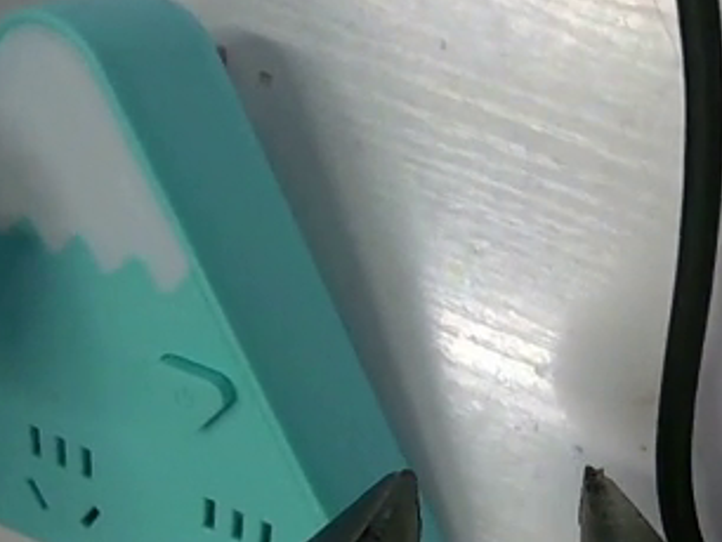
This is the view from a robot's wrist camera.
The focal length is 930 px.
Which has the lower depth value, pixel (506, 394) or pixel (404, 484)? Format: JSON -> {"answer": "pixel (404, 484)"}
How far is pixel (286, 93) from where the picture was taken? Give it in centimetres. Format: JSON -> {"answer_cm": 20.4}
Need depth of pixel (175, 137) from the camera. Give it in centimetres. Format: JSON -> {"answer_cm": 16.7}
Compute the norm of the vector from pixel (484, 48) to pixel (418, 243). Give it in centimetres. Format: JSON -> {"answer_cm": 4.1}
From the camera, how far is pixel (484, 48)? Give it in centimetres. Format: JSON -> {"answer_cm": 18.4}
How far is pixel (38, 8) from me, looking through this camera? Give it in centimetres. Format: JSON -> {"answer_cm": 16.6}
